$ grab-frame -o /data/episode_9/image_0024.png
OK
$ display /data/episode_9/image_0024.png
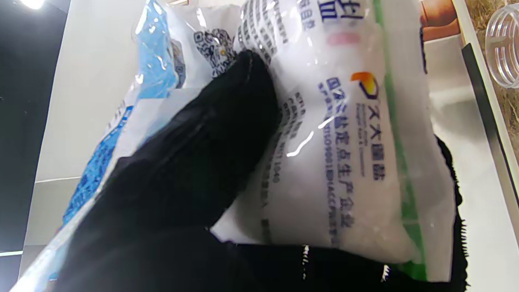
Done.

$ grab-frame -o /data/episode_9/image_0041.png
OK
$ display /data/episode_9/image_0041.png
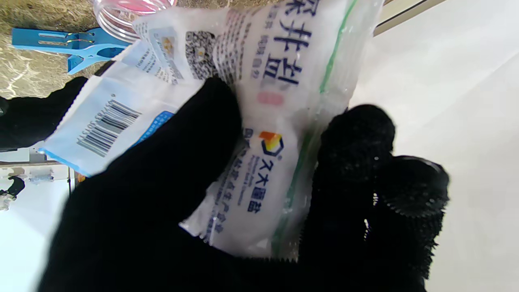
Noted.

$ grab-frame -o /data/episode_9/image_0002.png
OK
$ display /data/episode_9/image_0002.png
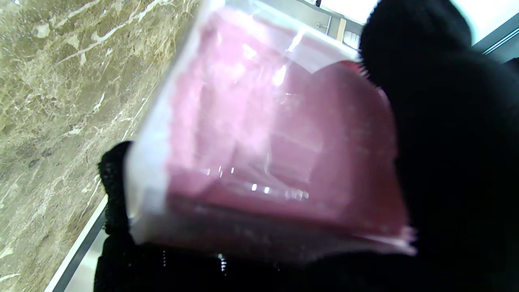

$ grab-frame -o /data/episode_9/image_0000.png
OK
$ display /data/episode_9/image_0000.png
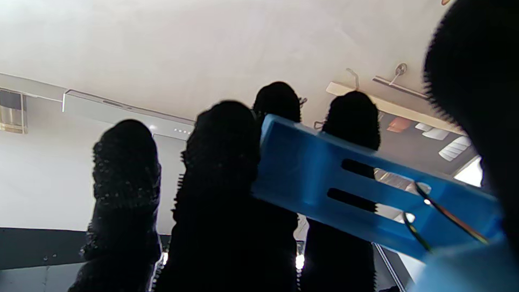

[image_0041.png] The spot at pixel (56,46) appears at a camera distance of 32cm.
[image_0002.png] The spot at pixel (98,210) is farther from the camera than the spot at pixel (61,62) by 23cm.
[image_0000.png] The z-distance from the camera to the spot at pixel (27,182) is 74cm.
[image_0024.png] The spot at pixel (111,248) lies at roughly 6cm from the camera.
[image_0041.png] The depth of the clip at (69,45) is 33cm.
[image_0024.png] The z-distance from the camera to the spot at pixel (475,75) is 55cm.
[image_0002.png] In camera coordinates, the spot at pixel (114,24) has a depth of 27cm.
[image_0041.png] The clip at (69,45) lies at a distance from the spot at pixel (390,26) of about 56cm.
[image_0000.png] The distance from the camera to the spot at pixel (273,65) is 66cm.
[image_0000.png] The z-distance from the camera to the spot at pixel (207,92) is 68cm.
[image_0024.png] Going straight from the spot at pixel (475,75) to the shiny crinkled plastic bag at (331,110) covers 62cm.
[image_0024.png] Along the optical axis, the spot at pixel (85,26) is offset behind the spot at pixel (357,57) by 87cm.
